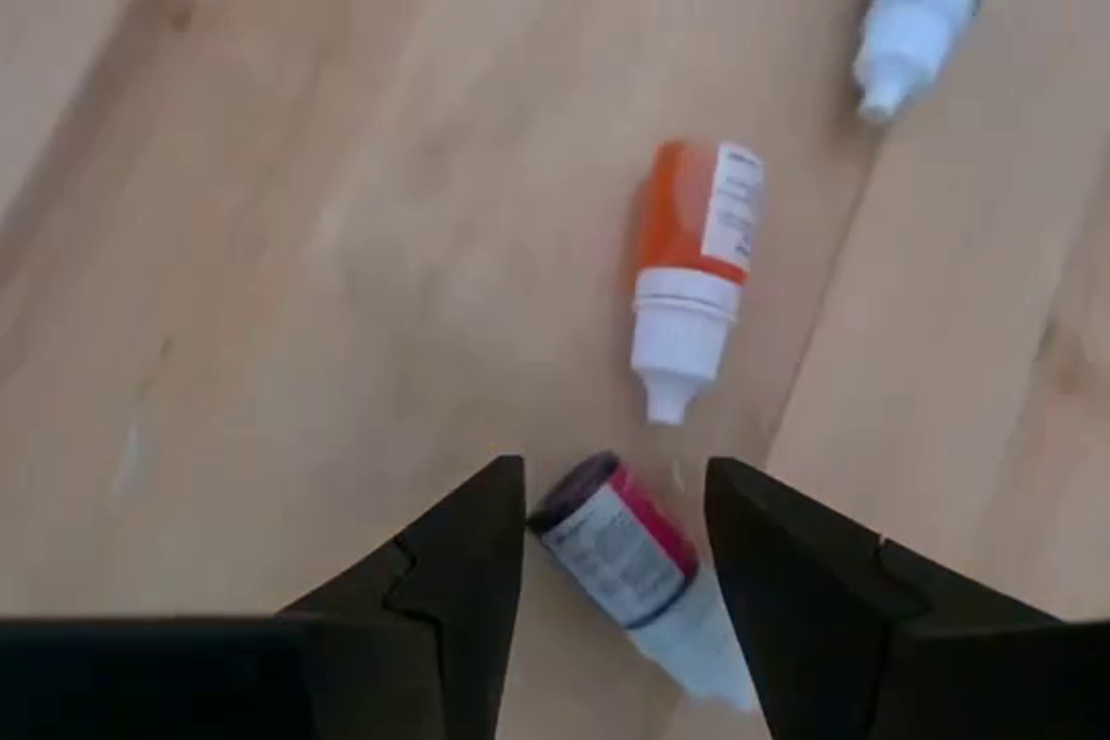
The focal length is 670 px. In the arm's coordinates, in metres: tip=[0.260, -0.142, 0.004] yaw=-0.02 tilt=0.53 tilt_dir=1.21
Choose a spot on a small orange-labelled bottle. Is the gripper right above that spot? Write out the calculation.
Small orange-labelled bottle: at (706, 181)
Going straight down, the gripper lands at: (620, 492)
Gap right in the image ~ 0.013 m
Gap up in the image ~ 0.051 m
Image right, in the arm's axes = (cos(yaw), sin(yaw)) = (cos(-0.02), sin(-0.02)) = (1.000, -0.020)
Image up, in the arm's axes = (-sin(yaw), cos(yaw)) = (0.020, 1.000)
Move = gap right * image right + gap up * image up = 0.013 * (1.000, -0.020) + 0.051 * (0.020, 1.000) = (0.014, 0.051) m
Goal = tip + move = (0.260, -0.142) + (0.014, 0.051) = (0.274, -0.091) m
Length of the move = sqrt(0.014**2 + 0.051**2) = 0.053 m
Lined up (within 0.02 m)? 0.053 >= 0.02, so no
